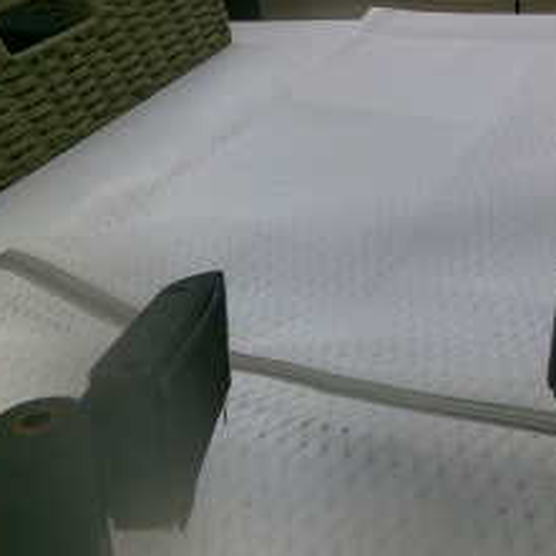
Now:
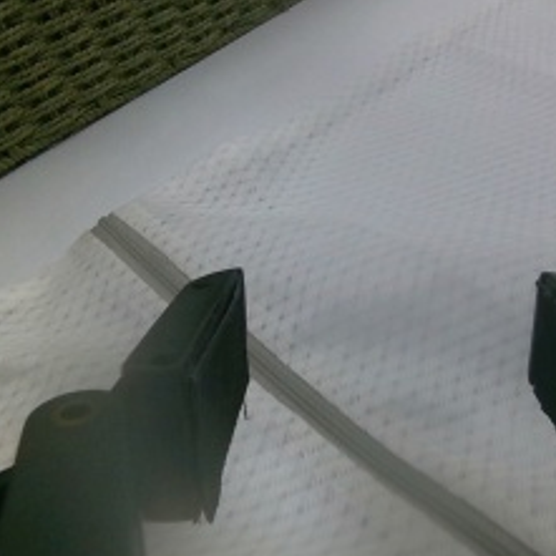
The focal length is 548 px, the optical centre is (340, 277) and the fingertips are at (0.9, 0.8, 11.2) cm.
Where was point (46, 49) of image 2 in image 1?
out of view
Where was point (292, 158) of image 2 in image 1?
[156, 193]
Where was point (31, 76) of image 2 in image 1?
out of view
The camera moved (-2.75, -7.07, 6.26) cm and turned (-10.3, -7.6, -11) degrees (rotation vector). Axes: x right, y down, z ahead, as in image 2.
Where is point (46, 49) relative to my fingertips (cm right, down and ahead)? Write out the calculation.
Match in image 1: out of view, so can't triangulate
Depth ≈ 28.5 cm
Right of the camera ≈ -15.5 cm
Down from the camera ≈ -12.0 cm
From the fingertips = (right, down, depth) - fingertips = (-15.5, -12.0, 28.5) - (0.9, 0.8, 11.2) = (-16.4, -12.8, 17.3) cm
If I closed now, would that point be between the fingertips? no
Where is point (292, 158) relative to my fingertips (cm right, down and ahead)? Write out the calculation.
Match in image 1: (156, 193)
Lens distortion: small
With the camera's turn undone = (156, 193) rotated by (10.3, 7.6, 11) degrees = (256, 65)
Shift in y = 65 - 158 = -93 px
Pixels from centre = 65 - 277 = -212 px
Depth = (focal length * move down - pixels from centre * move ahead) / shift = (548 * (-7.07) - (-212) * 6.26) / (-93) = (-3874.36 - (-1327.12)) / (-93) = -2547.24 / (-93) = 27.4 cm
Right of the camera = (x - centre x) * depth / focal length = (292 - 340) * 27.4 / 548 = -2.4 cm
Down from the camera = (y - centre y) * depth / focal length = (158 - 277) * 27.4 / 548 = -6.0 cm
From the fingertips = (right, down, depth) - fingertips = (-2.4, -6.0, 27.4) - (0.9, 0.8, 11.2) = (-3.3, -6.8, 16.2) cm
If I closed now, would that point be between the fingertips? no
